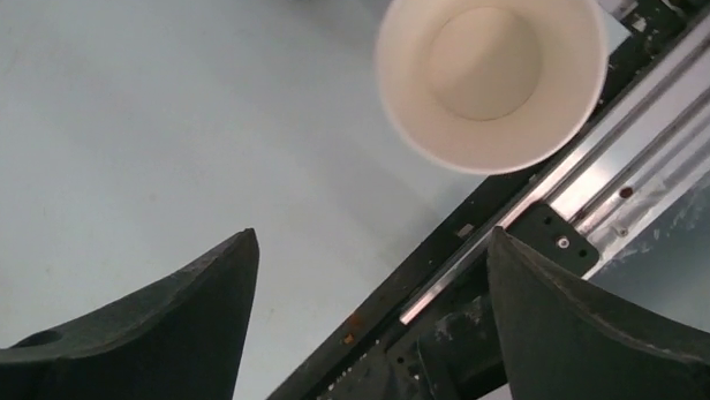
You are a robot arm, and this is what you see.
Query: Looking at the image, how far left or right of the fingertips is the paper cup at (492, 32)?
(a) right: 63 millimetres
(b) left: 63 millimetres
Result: (a)
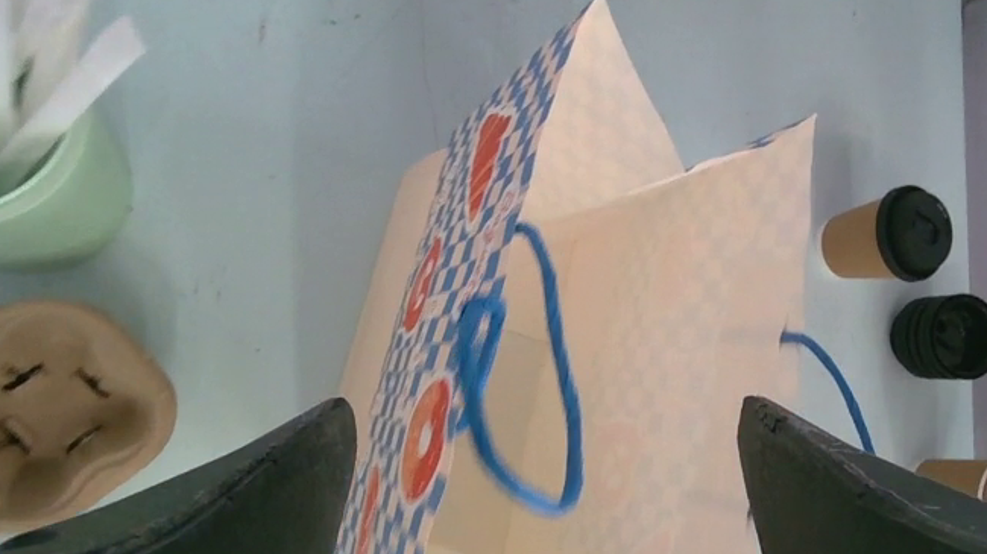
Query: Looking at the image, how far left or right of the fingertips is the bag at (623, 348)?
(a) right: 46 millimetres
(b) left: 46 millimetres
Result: (a)
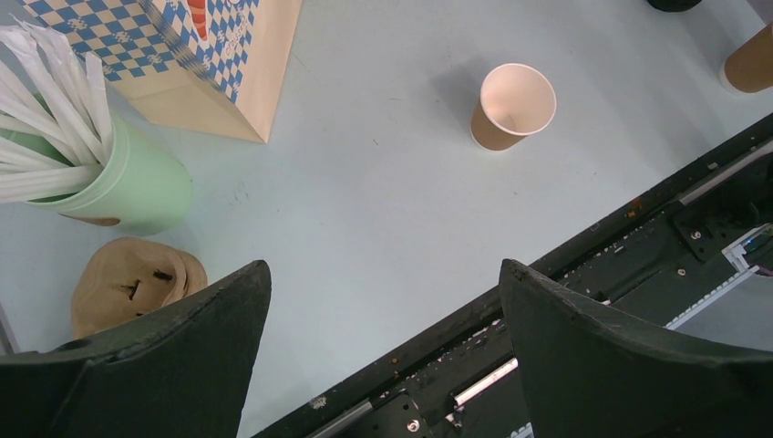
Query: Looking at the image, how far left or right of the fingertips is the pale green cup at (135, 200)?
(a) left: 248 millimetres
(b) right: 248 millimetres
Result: (a)
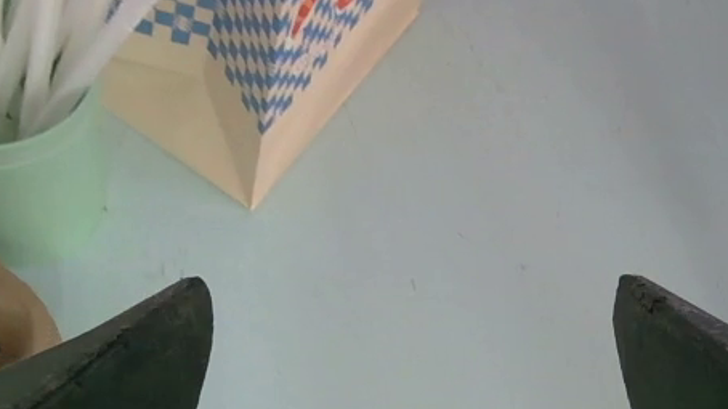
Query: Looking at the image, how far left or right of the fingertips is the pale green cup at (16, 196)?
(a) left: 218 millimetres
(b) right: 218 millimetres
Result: (a)
